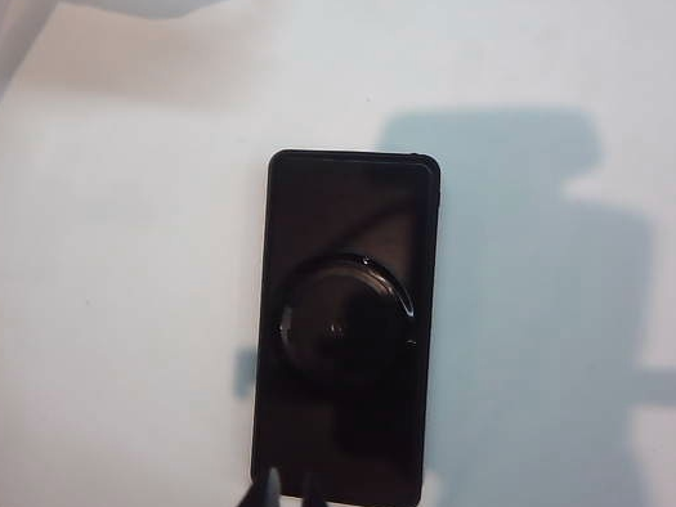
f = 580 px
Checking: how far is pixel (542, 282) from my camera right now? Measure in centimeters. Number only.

23.4

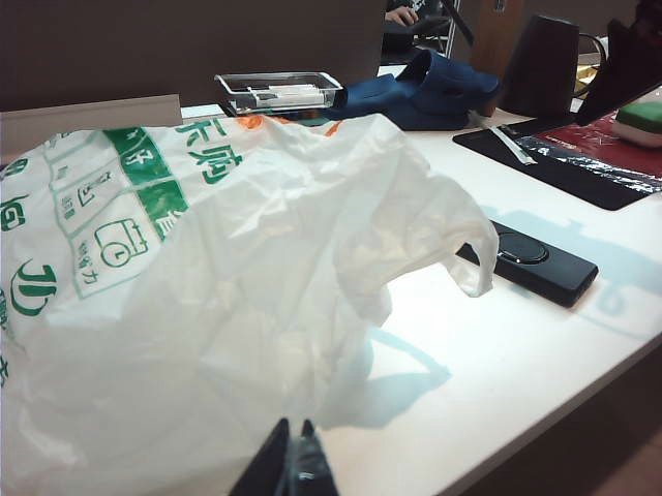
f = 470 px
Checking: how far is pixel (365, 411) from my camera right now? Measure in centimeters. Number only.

32.2

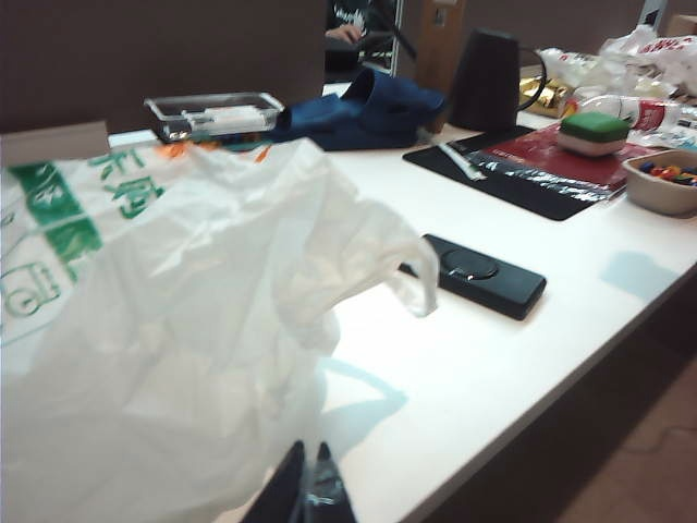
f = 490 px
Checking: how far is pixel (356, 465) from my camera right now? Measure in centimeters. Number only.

31.3

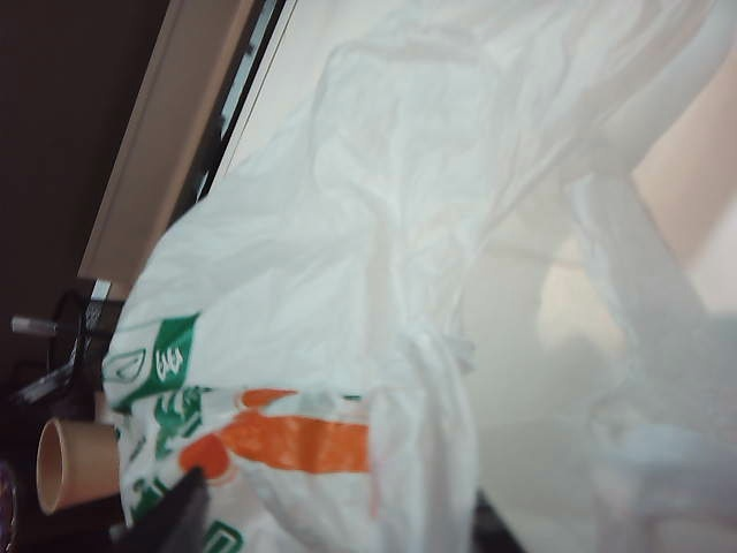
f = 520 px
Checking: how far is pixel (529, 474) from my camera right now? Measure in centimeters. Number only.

23.6

